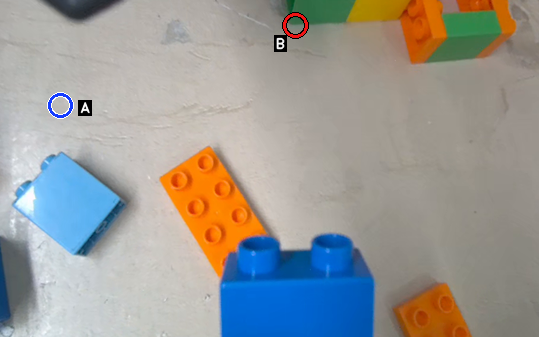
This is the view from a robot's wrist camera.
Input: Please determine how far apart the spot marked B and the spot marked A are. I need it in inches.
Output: Around 5.8 in.
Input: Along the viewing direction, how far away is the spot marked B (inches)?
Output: Around 10.3 in.
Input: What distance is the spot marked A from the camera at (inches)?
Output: Around 9.1 in.
